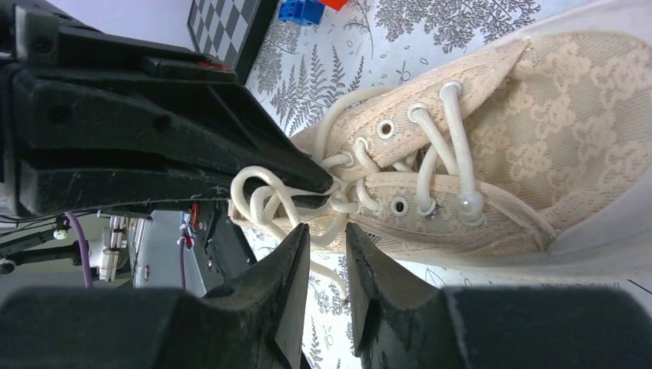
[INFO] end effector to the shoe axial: 12 mm
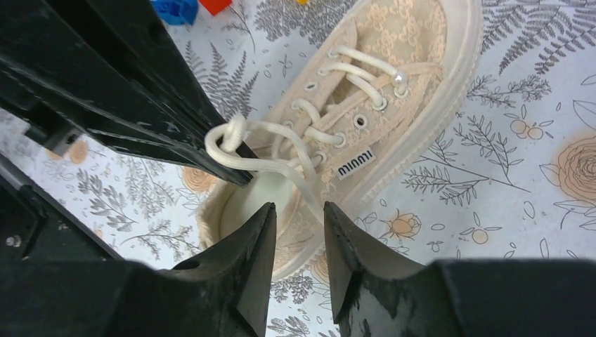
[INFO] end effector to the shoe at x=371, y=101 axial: 63 mm
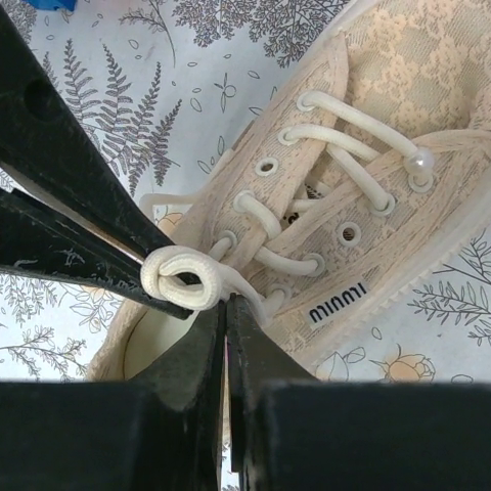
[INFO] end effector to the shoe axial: 38 mm
